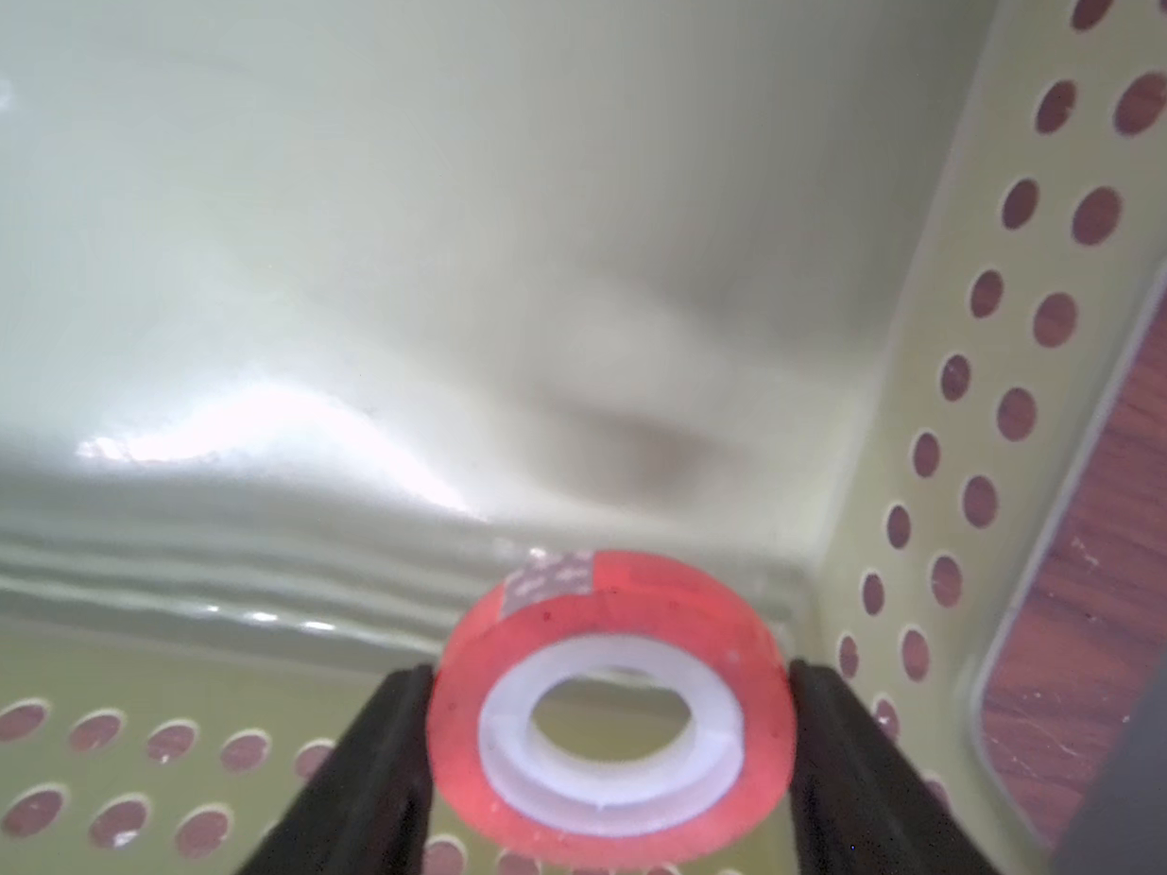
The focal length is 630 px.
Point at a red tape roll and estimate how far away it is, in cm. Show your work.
Pixel: (577, 613)
Opposite edges: (430, 710), (793, 710)
Apparent size = 793 - 430 = 363 px
Physical size ≈ 5.0 cm
Depth = focal length × physical size / apparent size = 630 × 5.0 / 363 = 8.7 cm
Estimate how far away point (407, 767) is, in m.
0.083
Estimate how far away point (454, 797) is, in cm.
9.2
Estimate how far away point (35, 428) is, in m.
0.132
